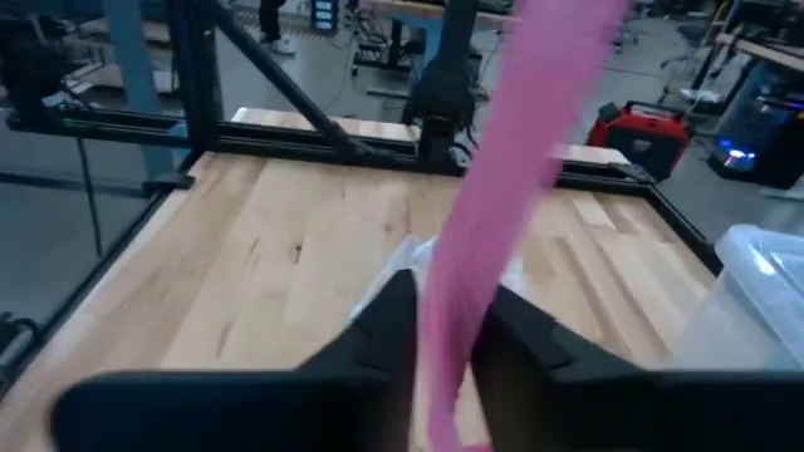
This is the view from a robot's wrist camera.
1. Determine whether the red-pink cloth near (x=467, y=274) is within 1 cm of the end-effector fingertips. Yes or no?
No.
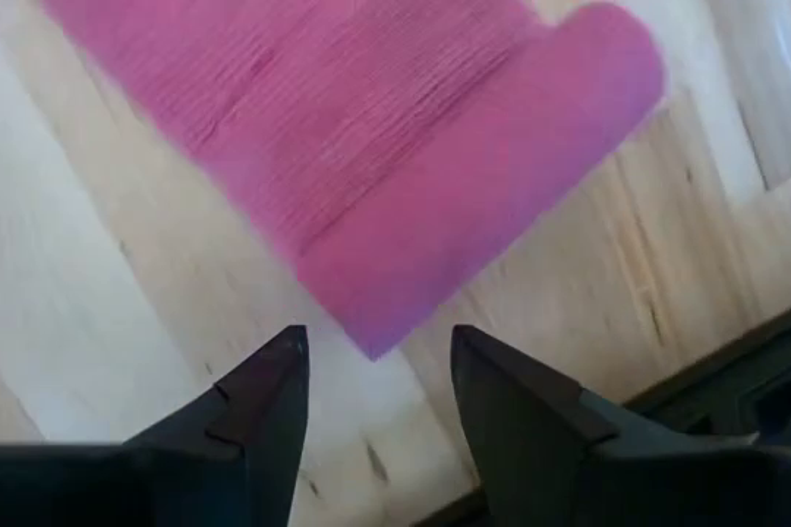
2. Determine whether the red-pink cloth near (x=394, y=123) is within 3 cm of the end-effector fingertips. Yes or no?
No.
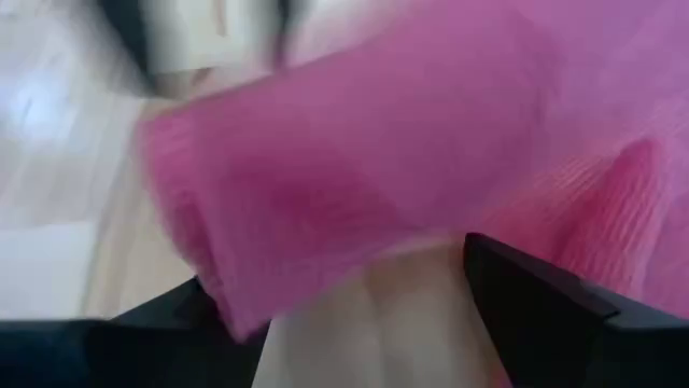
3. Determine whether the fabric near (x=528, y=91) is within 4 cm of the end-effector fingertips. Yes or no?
No.
